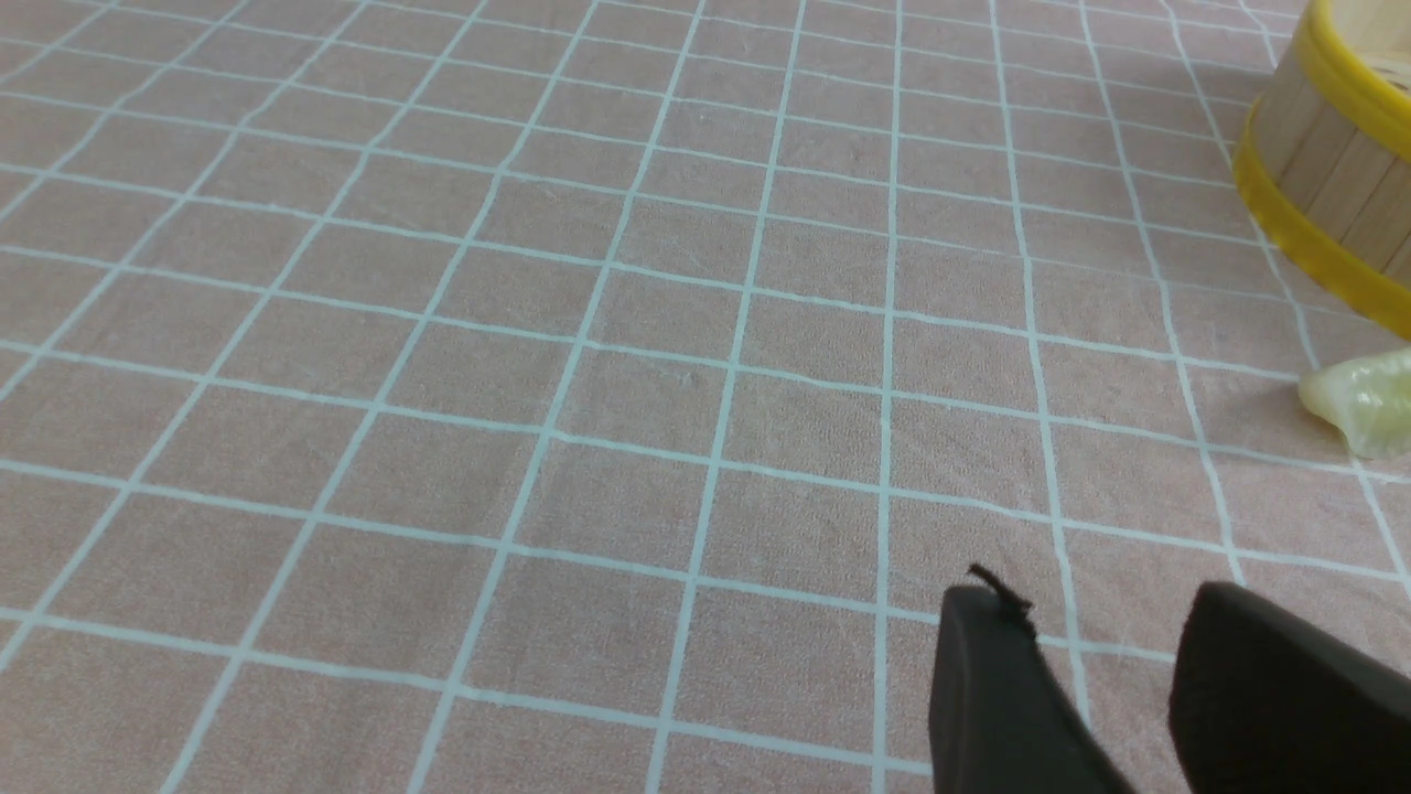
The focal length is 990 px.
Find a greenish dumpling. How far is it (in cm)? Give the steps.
Location: (1360, 398)
Edges: (1352, 360), (1374, 459)
Apparent span = sqrt((1374 - 1352)^2 + (459 - 360)^2) = 101 px
True span ≈ 3.3 cm
Depth = focal length * true span / apparent span = 990 * 3.3 / 101 = 32.3 cm
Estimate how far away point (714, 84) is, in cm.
44.2
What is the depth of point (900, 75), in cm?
46.9
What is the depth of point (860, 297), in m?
0.347
